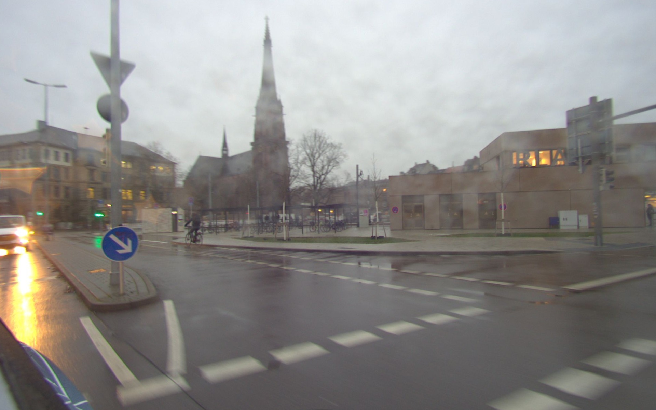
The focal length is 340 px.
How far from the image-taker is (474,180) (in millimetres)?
27491

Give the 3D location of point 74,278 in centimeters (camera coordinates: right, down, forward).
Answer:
(-559, 165, 769)

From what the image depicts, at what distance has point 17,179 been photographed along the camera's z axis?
232 feet

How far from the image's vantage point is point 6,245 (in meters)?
18.4

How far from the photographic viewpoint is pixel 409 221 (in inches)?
1137

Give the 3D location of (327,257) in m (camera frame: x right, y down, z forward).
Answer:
(0.18, 1.92, 12.63)

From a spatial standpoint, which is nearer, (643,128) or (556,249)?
(556,249)

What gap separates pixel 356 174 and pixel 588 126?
25566 mm

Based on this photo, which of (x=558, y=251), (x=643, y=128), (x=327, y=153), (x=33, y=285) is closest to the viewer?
(x=33, y=285)

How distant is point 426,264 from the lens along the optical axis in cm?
2809

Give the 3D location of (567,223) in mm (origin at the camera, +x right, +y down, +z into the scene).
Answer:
(18228, 1423, 25388)

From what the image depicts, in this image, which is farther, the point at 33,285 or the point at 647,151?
the point at 647,151

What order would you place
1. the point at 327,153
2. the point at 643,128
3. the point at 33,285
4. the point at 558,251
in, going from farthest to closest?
the point at 327,153
the point at 643,128
the point at 558,251
the point at 33,285

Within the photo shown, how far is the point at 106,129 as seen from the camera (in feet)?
23.3

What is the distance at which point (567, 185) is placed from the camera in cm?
2594

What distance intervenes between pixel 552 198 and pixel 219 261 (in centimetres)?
2589

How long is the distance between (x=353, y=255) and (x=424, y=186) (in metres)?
17.2

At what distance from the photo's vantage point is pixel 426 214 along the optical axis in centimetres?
2825

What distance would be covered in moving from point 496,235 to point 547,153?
11.6 metres

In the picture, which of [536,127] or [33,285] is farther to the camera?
[536,127]

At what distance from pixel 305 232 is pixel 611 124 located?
81.5 feet

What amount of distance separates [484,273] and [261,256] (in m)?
21.1

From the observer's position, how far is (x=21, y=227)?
19257 mm
